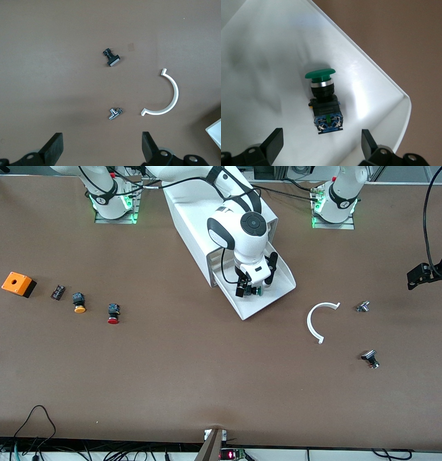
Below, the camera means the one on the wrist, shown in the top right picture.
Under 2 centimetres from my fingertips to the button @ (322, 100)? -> nope
